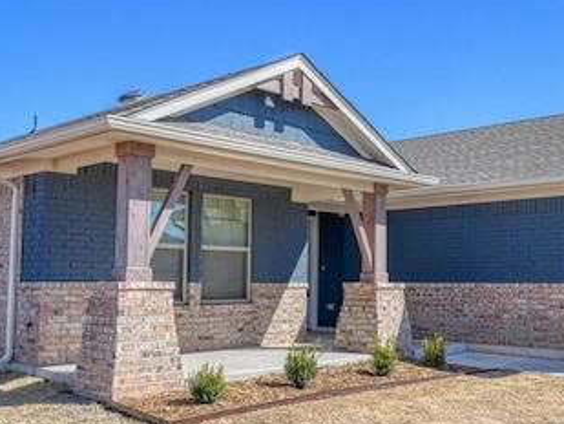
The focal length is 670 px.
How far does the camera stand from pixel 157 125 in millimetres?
7391

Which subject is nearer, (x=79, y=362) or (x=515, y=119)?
(x=79, y=362)

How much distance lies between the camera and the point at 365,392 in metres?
7.69

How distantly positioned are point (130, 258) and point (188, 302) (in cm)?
335

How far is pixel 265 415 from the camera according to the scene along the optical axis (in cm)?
657

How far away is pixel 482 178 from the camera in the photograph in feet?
39.6

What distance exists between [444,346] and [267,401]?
14.3 ft

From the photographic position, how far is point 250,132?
948cm

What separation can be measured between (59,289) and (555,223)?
25.4ft

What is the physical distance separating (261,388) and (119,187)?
106 inches

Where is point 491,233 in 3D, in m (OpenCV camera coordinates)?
(3.83, 0.38, 11.93)

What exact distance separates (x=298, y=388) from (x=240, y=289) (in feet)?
12.3

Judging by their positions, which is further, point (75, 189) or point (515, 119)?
point (515, 119)

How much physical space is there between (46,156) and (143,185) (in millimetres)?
2054

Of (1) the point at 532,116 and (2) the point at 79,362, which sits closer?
(2) the point at 79,362

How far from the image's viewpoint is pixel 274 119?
9816 millimetres

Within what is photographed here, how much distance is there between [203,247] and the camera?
10800mm

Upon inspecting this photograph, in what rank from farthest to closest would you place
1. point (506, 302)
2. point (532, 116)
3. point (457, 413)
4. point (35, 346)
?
point (532, 116)
point (506, 302)
point (35, 346)
point (457, 413)

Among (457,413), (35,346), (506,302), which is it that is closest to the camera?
(457,413)

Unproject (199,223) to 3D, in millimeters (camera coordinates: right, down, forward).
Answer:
(-1239, 182, 10702)

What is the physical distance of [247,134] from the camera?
9.34m

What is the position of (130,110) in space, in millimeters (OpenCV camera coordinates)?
(-1733, -1180, 8160)

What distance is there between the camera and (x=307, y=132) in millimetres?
10207
